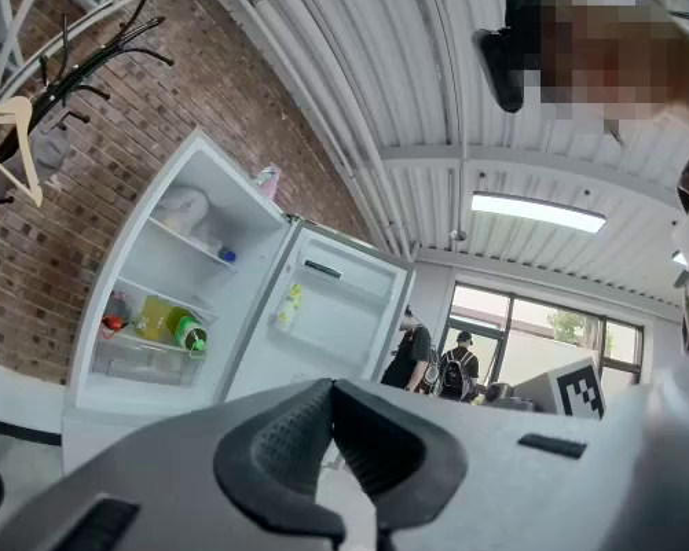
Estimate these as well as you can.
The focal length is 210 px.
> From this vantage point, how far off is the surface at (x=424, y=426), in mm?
62 mm from the camera.
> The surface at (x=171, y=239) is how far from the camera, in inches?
The camera is 30.1 in from the surface at (x=171, y=239).
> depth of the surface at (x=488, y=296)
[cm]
311.9 cm.
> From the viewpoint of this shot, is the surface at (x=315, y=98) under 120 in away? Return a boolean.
True
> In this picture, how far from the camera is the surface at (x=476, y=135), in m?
I'd estimate 1.449 m.
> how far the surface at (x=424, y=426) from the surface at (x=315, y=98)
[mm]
1800 mm
